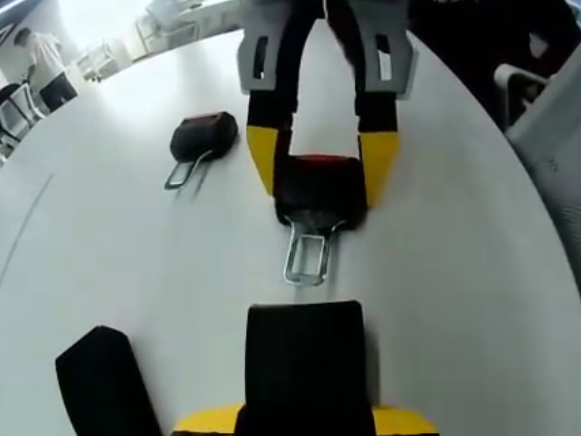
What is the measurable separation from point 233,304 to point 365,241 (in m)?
0.082

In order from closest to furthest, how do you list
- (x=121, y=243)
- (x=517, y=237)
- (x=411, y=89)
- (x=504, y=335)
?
(x=504, y=335), (x=517, y=237), (x=121, y=243), (x=411, y=89)

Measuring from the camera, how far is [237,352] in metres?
0.132

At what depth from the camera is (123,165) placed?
0.261 meters

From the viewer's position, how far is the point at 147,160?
0.835 ft

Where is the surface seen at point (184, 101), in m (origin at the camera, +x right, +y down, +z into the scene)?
(-0.131, -0.149, 0.323)

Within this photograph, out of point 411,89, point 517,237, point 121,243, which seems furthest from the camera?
point 411,89

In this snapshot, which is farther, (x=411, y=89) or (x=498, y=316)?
(x=411, y=89)

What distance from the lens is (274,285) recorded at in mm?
153

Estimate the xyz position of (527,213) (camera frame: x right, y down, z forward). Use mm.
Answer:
(169, -12, 158)

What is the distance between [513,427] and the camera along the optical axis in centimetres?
8.2

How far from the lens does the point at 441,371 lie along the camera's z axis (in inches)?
4.36

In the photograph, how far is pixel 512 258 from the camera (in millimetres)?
140

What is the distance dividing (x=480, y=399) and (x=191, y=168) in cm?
25.1

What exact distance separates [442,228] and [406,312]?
61 millimetres

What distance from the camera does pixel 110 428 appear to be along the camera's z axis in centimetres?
9.1

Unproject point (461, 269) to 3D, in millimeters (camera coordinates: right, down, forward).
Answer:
(97, 26, 142)

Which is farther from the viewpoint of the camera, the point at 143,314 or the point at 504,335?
the point at 143,314

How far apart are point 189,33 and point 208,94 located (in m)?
2.252

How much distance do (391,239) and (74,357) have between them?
0.193 m

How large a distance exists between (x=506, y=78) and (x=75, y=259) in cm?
92.2

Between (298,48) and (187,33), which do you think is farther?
(187,33)

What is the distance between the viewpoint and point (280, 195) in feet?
0.551
